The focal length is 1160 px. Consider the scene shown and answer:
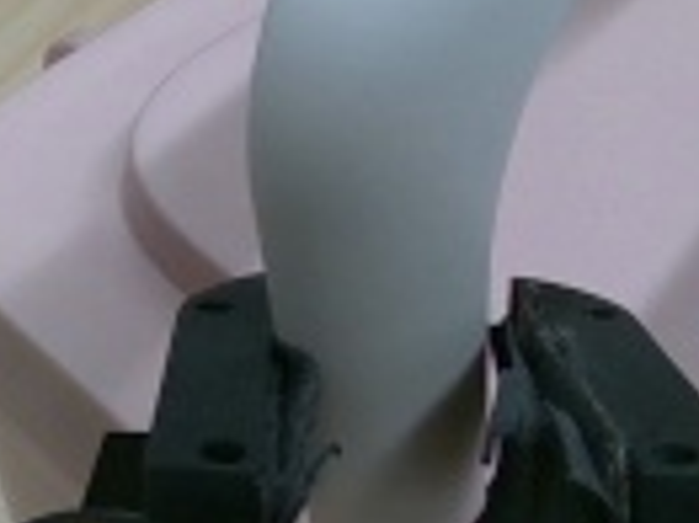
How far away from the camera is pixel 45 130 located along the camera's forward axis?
166 millimetres

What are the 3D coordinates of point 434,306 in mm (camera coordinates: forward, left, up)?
(90, -6, -4)

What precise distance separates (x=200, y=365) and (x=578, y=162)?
9.0 centimetres

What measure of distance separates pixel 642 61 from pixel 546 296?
0.276 ft

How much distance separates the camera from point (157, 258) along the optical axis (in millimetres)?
151

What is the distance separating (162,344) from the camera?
0.460 feet

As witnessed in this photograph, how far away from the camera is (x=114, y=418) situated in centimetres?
13.2

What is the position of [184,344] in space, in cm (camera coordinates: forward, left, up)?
(9.3, 1.3, -0.7)

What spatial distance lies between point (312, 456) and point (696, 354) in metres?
0.070

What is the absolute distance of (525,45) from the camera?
80 millimetres

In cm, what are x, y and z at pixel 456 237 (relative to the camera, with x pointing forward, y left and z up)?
(8.6, -0.8, 0.2)

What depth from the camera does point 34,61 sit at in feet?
1.151

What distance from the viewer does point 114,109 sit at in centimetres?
16.8

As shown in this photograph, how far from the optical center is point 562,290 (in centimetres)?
10.6

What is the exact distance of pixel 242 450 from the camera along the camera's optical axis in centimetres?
7.8
